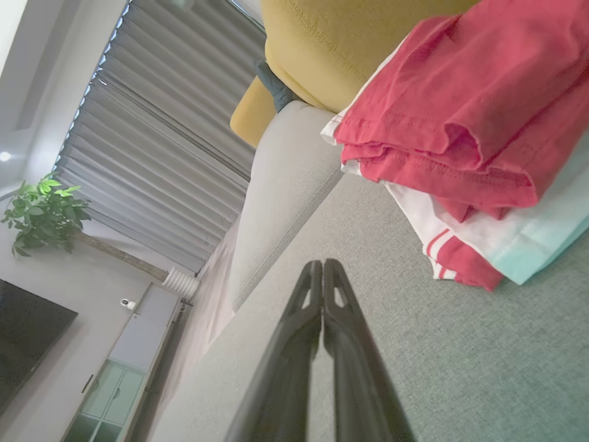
By my estimate, pixel (191,143) is 12.4 feet from the camera.
From the viewpoint of this photo, pixel (80,214) is 10.7 feet away.
The actual distance between pixel (37,199) and pixel (27,299) is close to 3.6 feet.
Pixel (367,196) has a depth from the camera of 1.0 feet.
Of pixel (47,377) and pixel (437,97), the camera is closer to pixel (437,97).
The distance between the lens and pixel (37,199) is 10.4 feet.
